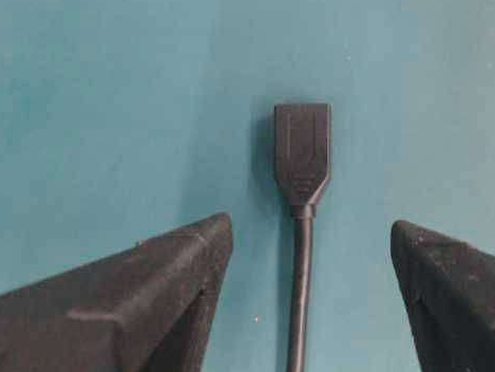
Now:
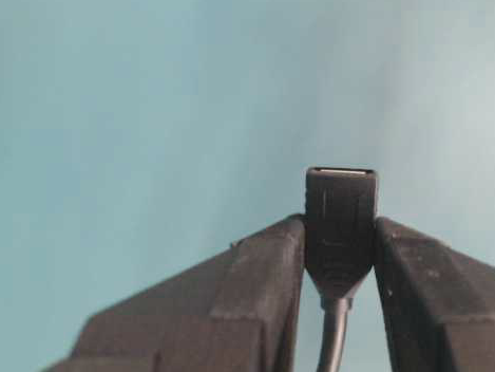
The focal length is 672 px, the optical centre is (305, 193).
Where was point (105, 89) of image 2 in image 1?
out of view
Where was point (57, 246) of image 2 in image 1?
[365, 70]
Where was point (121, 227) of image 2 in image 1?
[432, 37]
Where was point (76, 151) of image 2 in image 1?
out of view
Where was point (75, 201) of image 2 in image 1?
[374, 15]
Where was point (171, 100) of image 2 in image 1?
out of view
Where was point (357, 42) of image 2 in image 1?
out of view
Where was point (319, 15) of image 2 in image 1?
out of view
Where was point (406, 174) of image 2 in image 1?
out of view
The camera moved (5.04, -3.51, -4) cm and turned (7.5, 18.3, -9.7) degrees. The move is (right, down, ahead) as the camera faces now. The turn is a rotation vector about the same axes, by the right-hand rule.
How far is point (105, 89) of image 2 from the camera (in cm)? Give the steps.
In image 1: out of view, so can't triangulate
Depth by eye ≈ 28.6 cm
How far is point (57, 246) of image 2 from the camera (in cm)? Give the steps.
In image 1: (365, 70)
Lens distortion: small
Corrected for the turn = (365, 70) rotated by (-7.5, -18.3, 9.7) degrees = (162, 152)
Shift in x = 162 − 57 = 105 px
Pixels from centre = 162 − 305 = -143 px
Depth = (focal length × move right − pixels from centre × move ahead) / shift = (672 × 5.04 − (-143) × (-4)) / 105 = (3386.88 − 572) / 105 = 2814.88 / 105 = 26.8 cm
